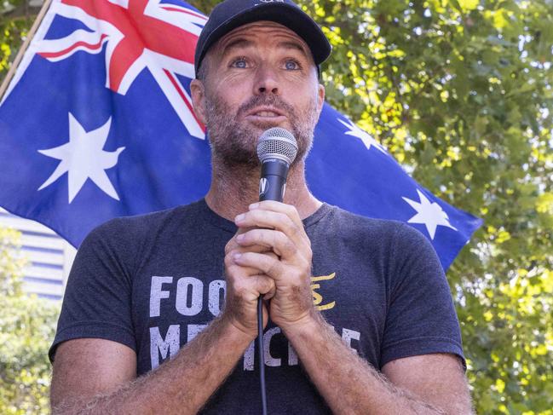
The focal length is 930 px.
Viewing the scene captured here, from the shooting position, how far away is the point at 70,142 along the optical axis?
4559 millimetres

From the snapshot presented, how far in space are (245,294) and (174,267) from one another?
2.11ft

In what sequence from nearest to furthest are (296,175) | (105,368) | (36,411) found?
(105,368) → (296,175) → (36,411)

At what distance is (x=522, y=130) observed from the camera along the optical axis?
7.53 m

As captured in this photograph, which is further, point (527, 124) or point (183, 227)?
point (527, 124)

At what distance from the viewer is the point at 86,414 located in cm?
245

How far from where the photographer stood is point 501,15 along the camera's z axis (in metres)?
7.18

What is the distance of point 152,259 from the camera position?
2.81m

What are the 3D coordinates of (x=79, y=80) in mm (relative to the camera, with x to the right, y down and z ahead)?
(-998, -644, 4715)

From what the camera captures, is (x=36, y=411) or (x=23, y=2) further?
(x=36, y=411)

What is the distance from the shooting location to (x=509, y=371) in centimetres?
793

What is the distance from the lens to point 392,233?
288cm

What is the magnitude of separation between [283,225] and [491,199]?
6068mm

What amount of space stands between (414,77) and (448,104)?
0.44 meters

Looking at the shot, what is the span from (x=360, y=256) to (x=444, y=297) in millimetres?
281

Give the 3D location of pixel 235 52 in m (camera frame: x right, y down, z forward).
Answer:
(-0.14, -0.53, 3.18)

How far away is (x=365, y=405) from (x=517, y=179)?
6014mm

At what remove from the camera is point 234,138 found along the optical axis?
2.95 m

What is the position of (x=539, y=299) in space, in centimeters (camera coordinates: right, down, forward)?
(262, 92, 927)

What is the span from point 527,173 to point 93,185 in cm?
492

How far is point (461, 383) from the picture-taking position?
8.52 ft

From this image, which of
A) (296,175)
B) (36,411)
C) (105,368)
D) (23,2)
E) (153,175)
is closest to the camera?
(105,368)
